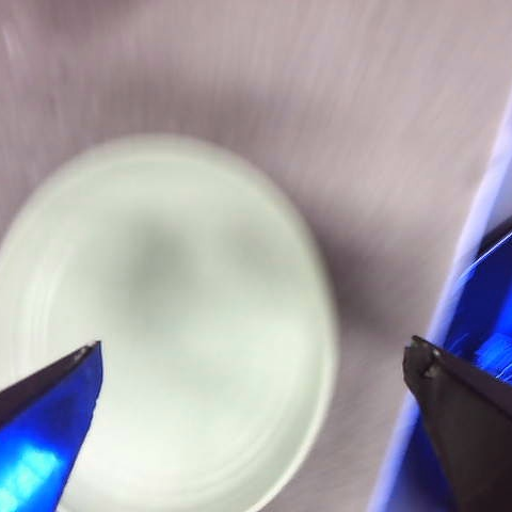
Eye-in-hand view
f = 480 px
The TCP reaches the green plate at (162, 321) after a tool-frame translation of 0.053 meters left, 0.058 meters down and 0.127 meters forward.
